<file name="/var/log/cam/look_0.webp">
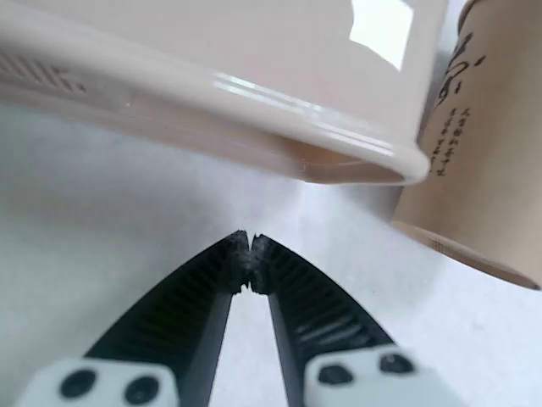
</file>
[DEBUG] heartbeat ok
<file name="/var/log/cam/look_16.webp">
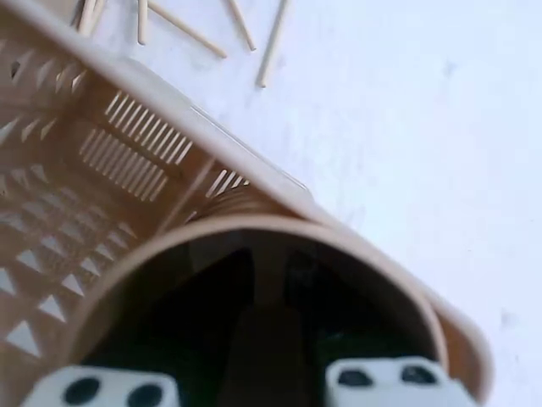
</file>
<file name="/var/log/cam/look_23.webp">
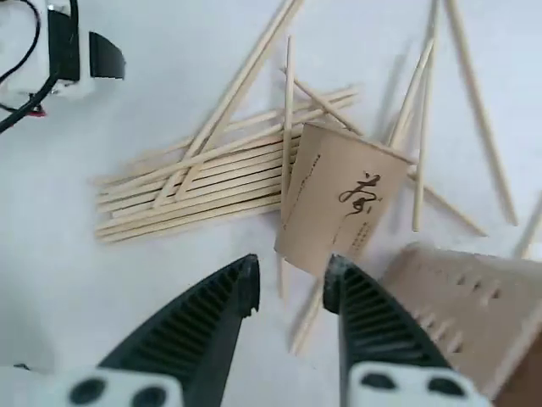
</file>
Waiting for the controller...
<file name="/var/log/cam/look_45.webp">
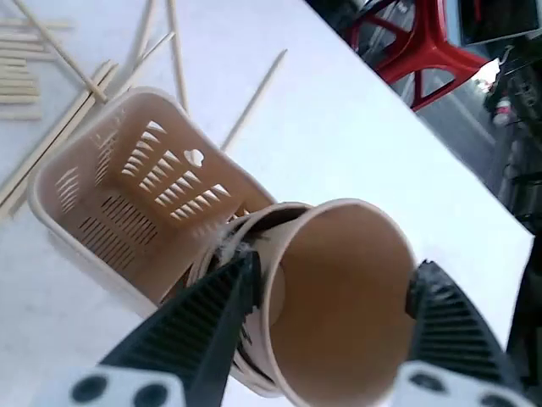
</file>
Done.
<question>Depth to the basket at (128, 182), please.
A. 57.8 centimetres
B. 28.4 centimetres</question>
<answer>B. 28.4 centimetres</answer>
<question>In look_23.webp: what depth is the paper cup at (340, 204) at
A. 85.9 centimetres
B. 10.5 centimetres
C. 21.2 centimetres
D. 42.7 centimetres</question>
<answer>C. 21.2 centimetres</answer>
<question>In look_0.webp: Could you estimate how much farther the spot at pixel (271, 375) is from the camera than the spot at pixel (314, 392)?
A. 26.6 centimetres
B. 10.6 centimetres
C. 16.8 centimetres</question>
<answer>B. 10.6 centimetres</answer>
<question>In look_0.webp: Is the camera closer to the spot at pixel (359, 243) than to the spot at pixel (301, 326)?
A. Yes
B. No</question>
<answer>B. No</answer>
